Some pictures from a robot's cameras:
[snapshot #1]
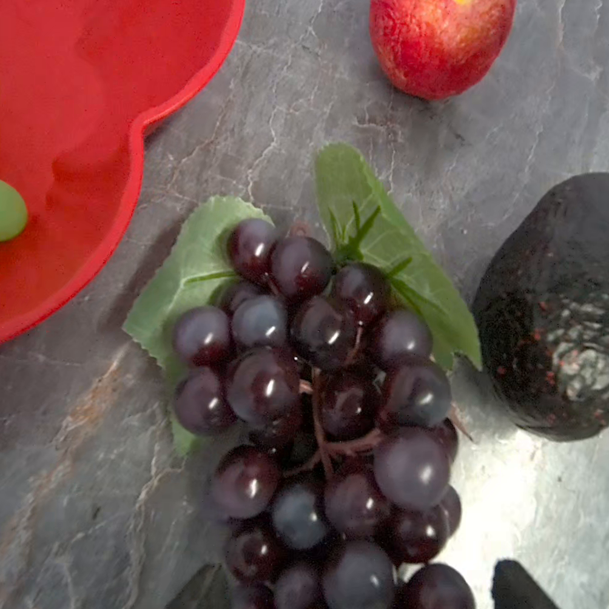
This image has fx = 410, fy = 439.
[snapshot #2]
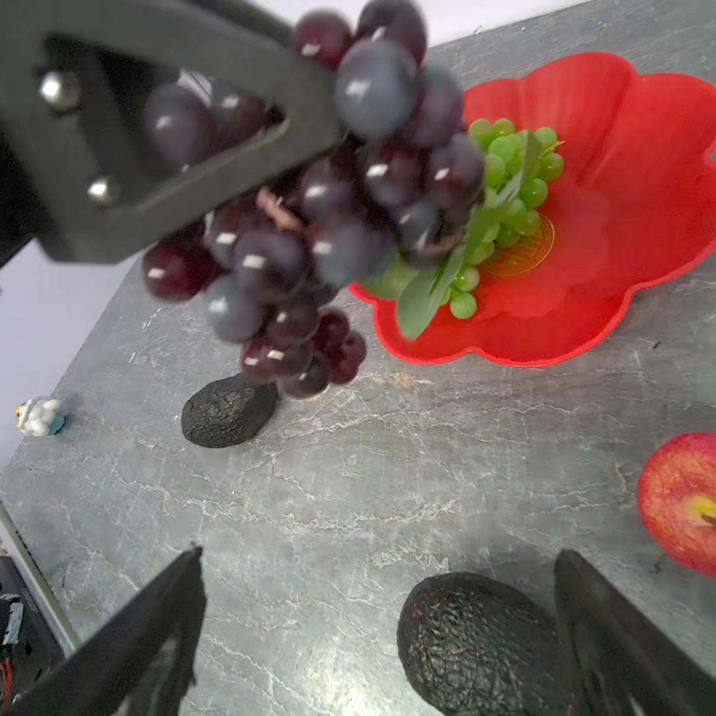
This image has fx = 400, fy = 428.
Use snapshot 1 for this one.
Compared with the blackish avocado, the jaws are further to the left in the image.
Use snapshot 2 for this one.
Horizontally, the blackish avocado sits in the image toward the left.
